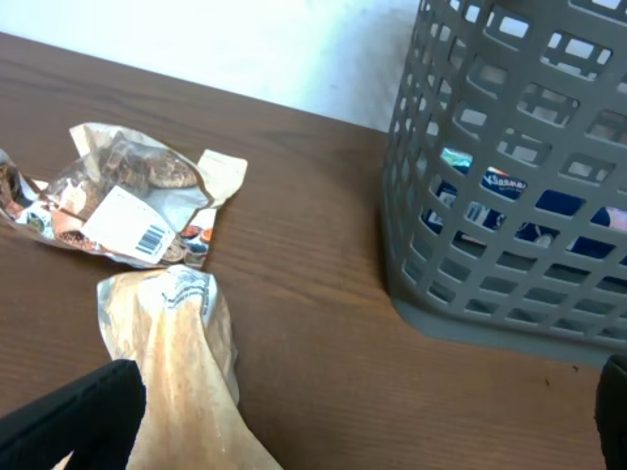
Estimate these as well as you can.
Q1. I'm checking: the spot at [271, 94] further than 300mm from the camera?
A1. yep

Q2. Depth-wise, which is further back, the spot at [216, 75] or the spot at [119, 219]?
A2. spot at [216, 75]

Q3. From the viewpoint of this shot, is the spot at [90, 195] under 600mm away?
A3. yep

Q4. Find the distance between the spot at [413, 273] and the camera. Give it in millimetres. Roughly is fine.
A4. 292

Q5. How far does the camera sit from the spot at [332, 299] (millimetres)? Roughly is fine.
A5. 327

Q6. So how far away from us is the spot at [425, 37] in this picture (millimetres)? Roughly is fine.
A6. 308

